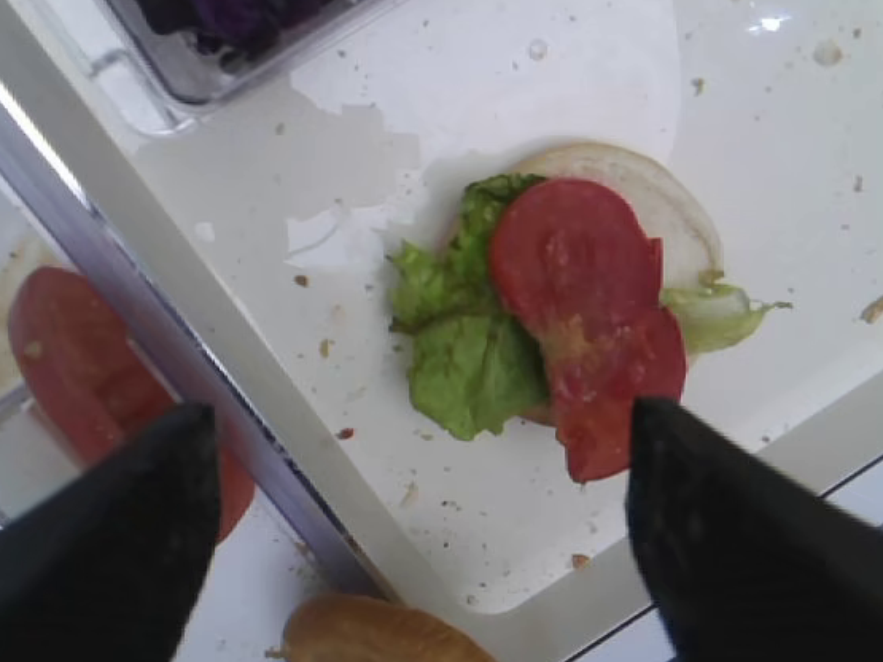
The tomato slice at 94,389, relative to the gripper: left side or right side? Answer: That's left.
Checking: how far is the tomato slice at 94,389 from my camera right now? Answer: Maybe 18.2 cm.
